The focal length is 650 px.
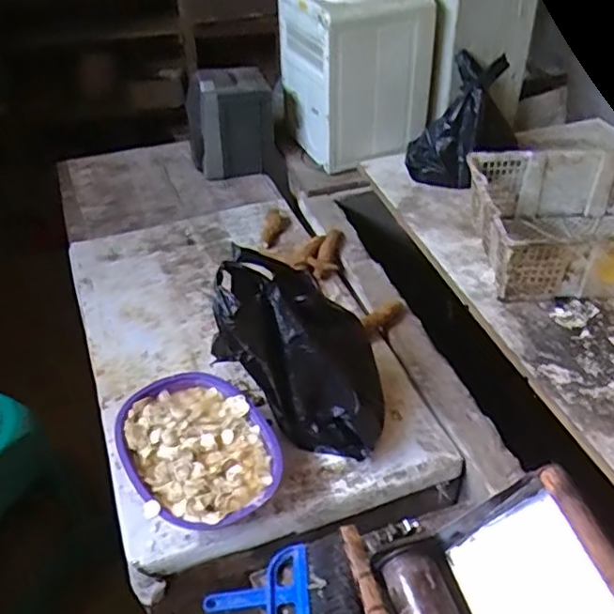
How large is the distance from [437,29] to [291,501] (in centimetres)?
125.5

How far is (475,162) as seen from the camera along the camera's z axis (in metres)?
1.507

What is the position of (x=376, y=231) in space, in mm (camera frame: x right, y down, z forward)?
(172, -186, 1598)

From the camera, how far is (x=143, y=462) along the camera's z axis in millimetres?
1017

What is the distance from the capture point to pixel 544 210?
1.553 m

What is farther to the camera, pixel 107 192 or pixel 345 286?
pixel 107 192

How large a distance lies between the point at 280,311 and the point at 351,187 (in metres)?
0.840

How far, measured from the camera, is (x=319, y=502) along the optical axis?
102.0cm

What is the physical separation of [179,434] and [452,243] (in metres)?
0.810

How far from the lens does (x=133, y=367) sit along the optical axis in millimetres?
1292

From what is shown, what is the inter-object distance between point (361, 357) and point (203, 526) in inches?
15.69

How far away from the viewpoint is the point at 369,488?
40.99 inches

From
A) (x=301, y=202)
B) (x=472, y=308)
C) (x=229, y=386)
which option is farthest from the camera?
(x=301, y=202)

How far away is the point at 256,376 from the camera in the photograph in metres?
1.036

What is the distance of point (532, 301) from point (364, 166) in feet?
2.251

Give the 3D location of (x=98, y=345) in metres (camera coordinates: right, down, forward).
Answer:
(-0.430, 0.078, 1.339)

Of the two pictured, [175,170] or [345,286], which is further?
[175,170]

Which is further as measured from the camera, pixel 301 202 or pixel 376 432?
pixel 301 202

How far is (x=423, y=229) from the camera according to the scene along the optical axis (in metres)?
1.573

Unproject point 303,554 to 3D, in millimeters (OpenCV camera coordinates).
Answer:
(-5, 347, 912)

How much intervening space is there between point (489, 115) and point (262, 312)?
3.003ft

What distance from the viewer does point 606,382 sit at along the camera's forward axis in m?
1.153

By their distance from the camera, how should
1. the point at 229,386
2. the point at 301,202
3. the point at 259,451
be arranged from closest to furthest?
the point at 259,451, the point at 229,386, the point at 301,202
